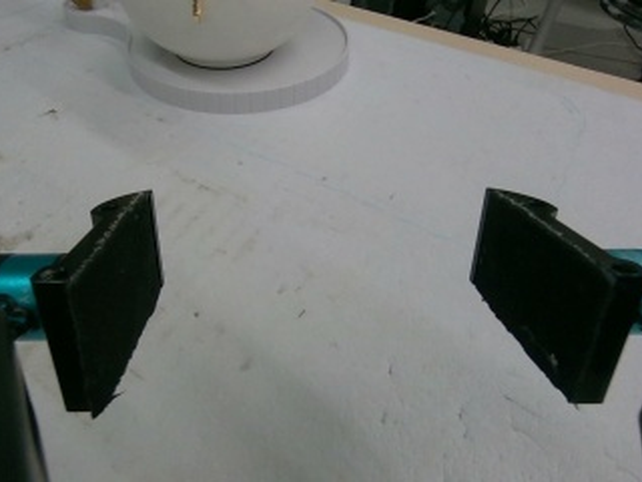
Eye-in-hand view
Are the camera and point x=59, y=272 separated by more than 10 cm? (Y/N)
N.

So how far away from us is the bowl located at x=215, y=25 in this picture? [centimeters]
25.0 cm.

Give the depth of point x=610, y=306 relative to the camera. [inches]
3.0 in.

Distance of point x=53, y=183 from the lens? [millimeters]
225 mm.

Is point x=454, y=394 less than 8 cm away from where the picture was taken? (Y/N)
N.

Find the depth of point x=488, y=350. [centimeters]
17.9 cm.

